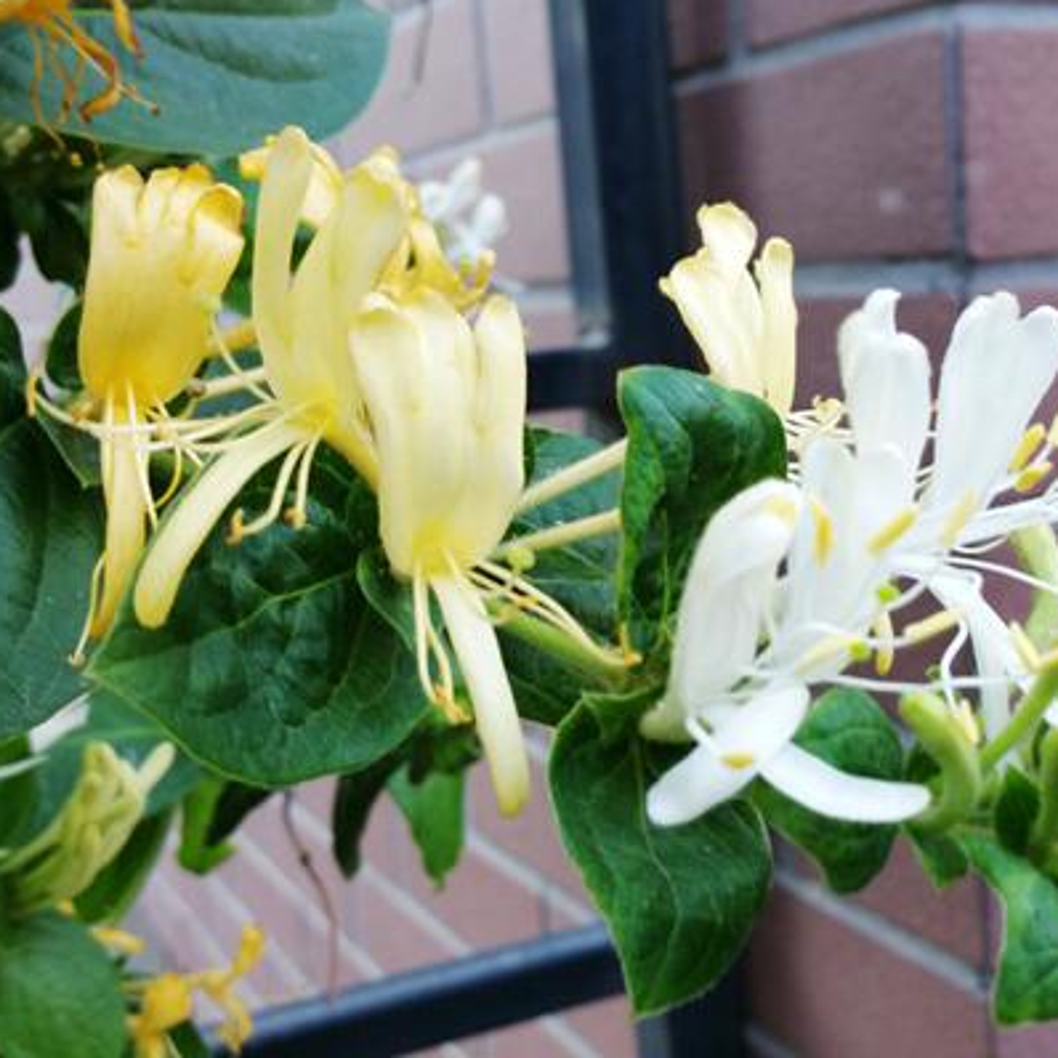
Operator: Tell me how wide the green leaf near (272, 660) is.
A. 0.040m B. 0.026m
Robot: B. 0.026m
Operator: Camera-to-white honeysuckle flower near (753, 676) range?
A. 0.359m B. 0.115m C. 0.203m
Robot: C. 0.203m
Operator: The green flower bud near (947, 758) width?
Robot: 0.003m
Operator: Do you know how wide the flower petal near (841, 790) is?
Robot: 0.003m
